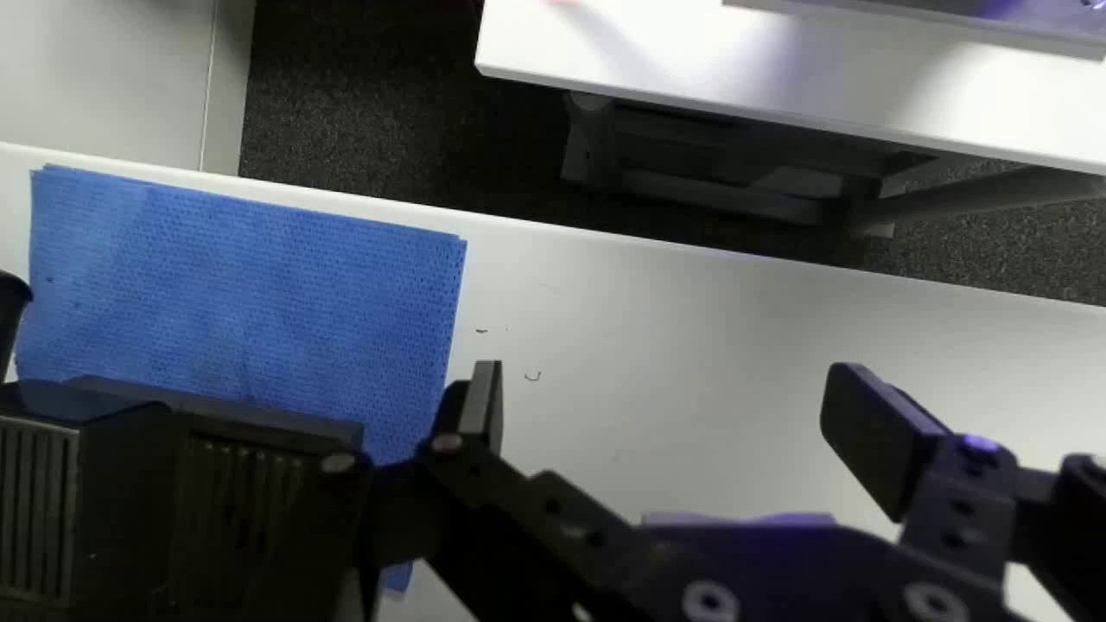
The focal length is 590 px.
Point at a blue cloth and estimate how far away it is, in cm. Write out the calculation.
Position in the image: (243, 293)
Edges: (217, 397), (251, 201)
Span in the image = √((251 - 217)² + (397 - 201)²) = 199 px
Real span ≈ 11.5 cm
Depth = focal length · real span / span in the image = 590 · 11.5 / 199 = 34.1 cm
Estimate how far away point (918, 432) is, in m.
0.120
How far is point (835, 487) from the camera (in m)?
0.297
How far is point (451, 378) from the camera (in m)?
0.323
